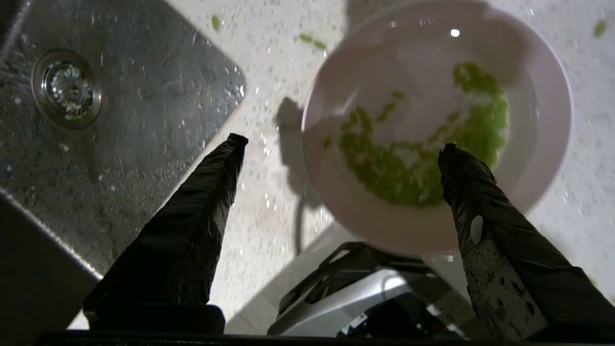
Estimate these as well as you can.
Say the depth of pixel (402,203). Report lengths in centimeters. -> 19.0
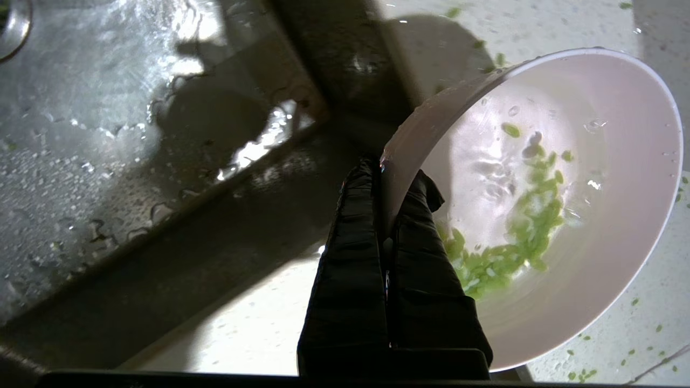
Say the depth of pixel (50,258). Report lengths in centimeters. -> 37.4
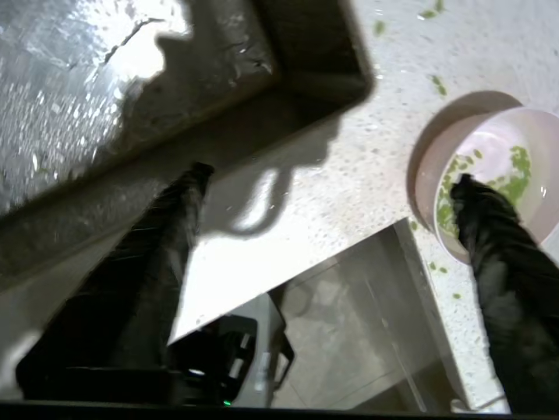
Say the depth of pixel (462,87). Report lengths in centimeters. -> 30.2
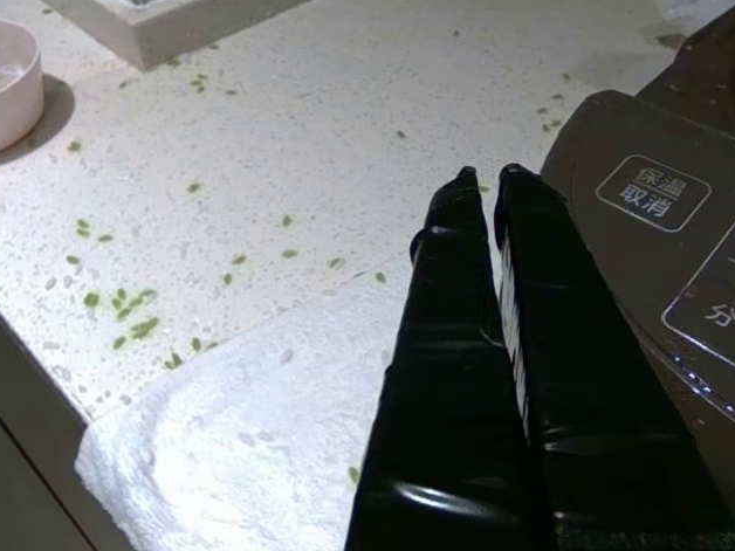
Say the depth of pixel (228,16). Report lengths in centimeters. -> 59.5
